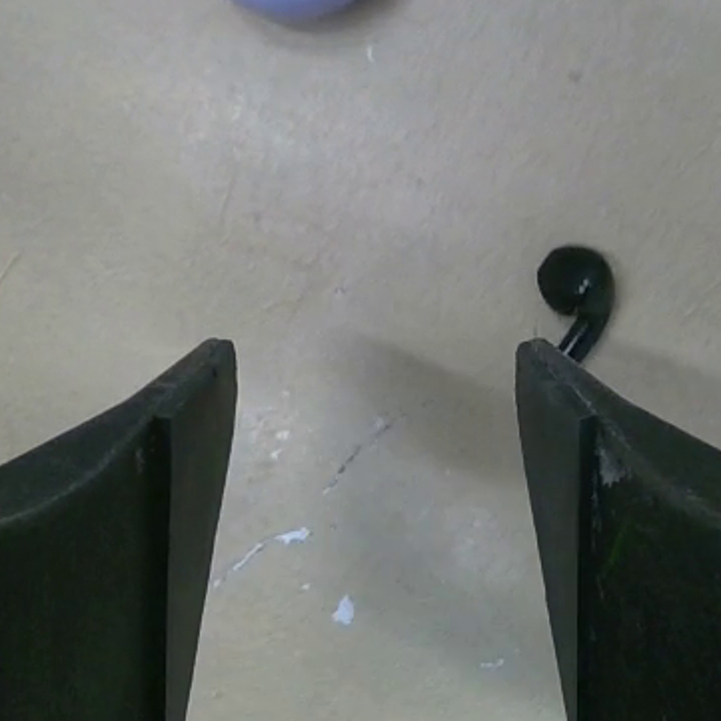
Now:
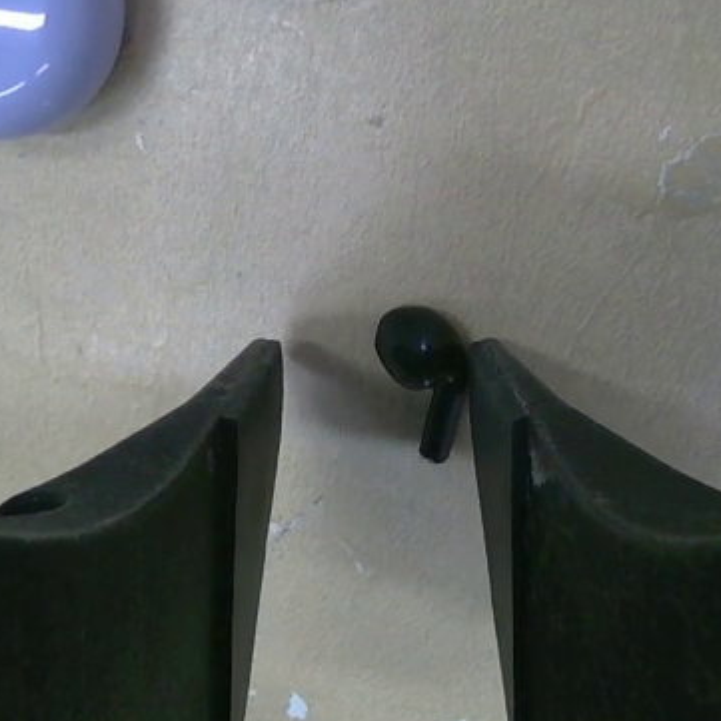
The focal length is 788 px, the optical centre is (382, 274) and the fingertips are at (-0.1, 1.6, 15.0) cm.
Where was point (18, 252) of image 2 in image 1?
[234, 123]
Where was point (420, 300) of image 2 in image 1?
[570, 237]
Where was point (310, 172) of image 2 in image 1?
[507, 107]
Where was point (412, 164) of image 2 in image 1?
[595, 118]
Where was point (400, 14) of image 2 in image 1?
out of view
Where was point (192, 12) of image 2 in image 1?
out of view
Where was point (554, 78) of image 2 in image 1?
out of view
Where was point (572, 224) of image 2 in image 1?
[719, 198]
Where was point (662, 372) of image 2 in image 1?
out of view
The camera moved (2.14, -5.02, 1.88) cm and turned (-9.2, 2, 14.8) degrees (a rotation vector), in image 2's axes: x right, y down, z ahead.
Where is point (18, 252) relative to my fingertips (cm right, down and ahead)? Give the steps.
Same point in image 1: (234, 123)
Lens distortion: small
Corrected for the turn = (234, 123) rotated by (9.2, -2, -14.8) degrees = (147, 36)
Parallax in y = 36 - 252 = -216 px
Pixels from centre = 36 - 274 = -238 px
Depth = (focal length * move down - pixels from centre * move ahead) / parallax = (788 * (-5.02) - (-238) * 1.88) / (-216) = (-3955.76 - (-447.44)) / (-216) = -3508.32 / (-216) = 16.2 cm
Right of the camera = (x - centre x) * depth / focal length = (18 - 382) * 16.2 / 788 = -7.5 cm
Down from the camera = (y - centre y) * depth / focal length = (252 - 274) * 16.2 / 788 = -0.5 cm
From the fingertips = (right, down, depth) - fingertips = (-7.5, -0.5, 16.2) - (-0.1, 1.6, 15.0) = (-7.4, -2.1, 1.2) cm
Between the fingers? no
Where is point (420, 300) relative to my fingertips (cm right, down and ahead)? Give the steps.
Same point in image 1: (570, 237)
Lens distortion: small
Corrected for the turn = (570, 237) rotated by (9.2, -2, -14.8) degrees = (513, 66)
Parallax in y = 66 - 300 = -234 px
Pixels from centre = 66 - 274 = -208 px
Depth = (focal length * move down - pixels from centre * move ahead) / parallax = (788 * (-5.02) - (-208) * 1.88) / (-234) = (-3955.76 - (-391.04)) / (-234) = -3564.72 / (-234) = 15.2 cm
Right of the camera = (x - centre x) * depth / focal length = (420 - 382) * 15.2 / 788 = 0.7 cm
Down from the camera = (y - centre y) * depth / focal length = (300 - 274) * 15.2 / 788 = 0.5 cm
From the fingertips = (right, down, depth) - fingertips = (0.7, 0.5, 15.2) - (-0.1, 1.6, 15.0) = (0.8, -1.1, 0.2) cm
Between the fingers? maybe
